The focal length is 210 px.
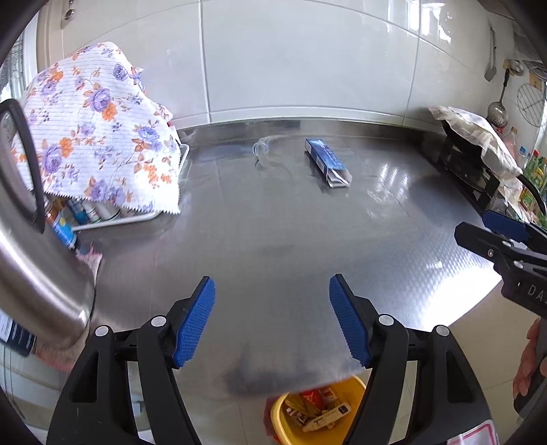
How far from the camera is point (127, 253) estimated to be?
25.2cm

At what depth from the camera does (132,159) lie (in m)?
0.266

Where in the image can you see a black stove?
(472, 164)

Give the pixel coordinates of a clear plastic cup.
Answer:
[266,148]

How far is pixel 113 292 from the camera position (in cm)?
20.8

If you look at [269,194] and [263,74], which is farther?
[263,74]

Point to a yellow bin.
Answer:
[321,411]

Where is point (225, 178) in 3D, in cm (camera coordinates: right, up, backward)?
(-8.5, 8.4, -37.2)

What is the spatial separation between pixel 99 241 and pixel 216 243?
217mm

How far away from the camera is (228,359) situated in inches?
6.69

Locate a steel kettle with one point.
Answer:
[31,246]

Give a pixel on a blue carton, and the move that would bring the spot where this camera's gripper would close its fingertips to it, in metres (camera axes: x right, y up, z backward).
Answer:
(327, 162), offset (0.101, 0.149, -0.230)

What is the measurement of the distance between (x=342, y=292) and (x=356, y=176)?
345 mm

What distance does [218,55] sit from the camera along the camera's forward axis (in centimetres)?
33.9

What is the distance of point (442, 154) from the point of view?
0.483m

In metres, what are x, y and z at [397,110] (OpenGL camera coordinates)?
(0.383, 0.351, -0.488)

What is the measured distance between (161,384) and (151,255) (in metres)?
0.249

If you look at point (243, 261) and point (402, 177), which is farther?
point (402, 177)

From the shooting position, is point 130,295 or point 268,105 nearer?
point 130,295

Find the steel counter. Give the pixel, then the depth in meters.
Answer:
(274, 233), 0.281 meters

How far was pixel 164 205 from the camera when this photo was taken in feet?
0.950

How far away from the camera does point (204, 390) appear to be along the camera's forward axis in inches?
5.72
